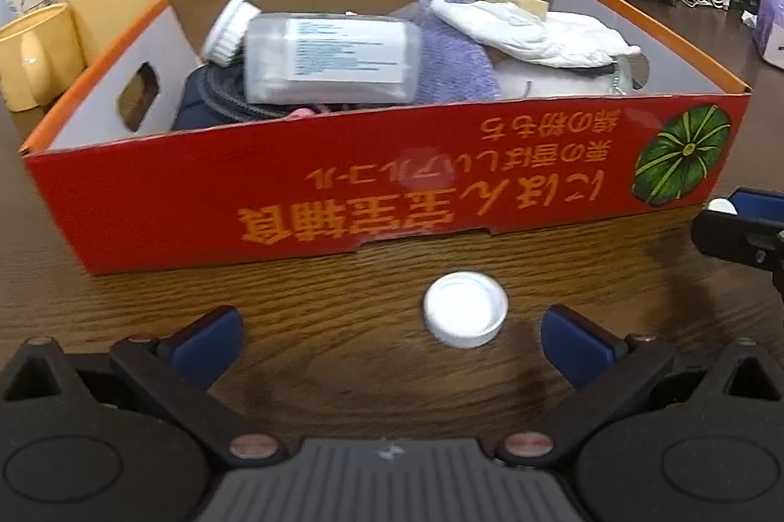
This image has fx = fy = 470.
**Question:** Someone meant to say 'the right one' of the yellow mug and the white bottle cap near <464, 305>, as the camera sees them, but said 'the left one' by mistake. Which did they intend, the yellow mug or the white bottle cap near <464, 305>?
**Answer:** the white bottle cap

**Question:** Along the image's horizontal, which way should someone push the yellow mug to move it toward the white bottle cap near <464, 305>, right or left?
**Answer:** right

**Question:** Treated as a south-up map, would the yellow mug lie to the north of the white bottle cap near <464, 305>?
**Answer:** no

